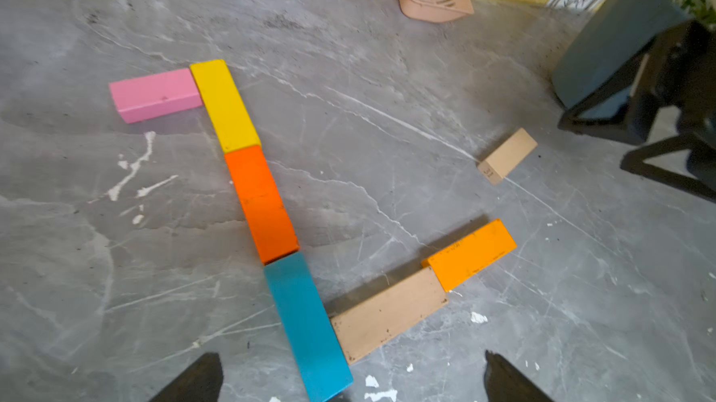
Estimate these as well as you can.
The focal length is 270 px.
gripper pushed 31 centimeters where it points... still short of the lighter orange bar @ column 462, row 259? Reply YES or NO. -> NO.
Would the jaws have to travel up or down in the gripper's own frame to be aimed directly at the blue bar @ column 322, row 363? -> Down.
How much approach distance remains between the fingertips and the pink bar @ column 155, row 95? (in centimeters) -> 17.4 centimeters.
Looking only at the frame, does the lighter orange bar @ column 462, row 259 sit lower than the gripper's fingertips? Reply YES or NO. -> NO.
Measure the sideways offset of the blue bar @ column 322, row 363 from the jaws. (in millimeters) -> Left 16 millimeters.
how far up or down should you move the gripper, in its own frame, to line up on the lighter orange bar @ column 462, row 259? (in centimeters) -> Down 4.3 centimeters.
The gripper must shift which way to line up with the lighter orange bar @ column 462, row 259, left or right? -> Right.
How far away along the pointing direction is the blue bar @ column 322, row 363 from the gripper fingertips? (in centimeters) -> 5.4 centimeters.
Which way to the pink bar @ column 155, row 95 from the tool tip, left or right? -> Left.
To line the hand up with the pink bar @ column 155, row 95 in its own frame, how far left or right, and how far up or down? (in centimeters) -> Left 15.5 centimeters / up 7.1 centimeters.
